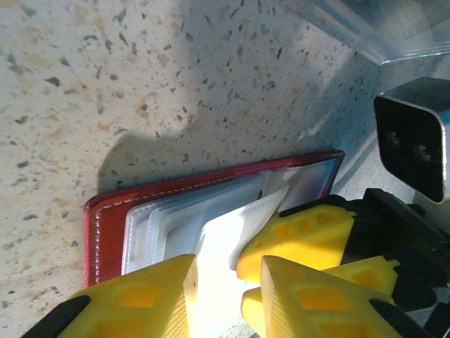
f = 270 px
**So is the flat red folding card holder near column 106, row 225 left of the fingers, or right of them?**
Left, judging by the image.

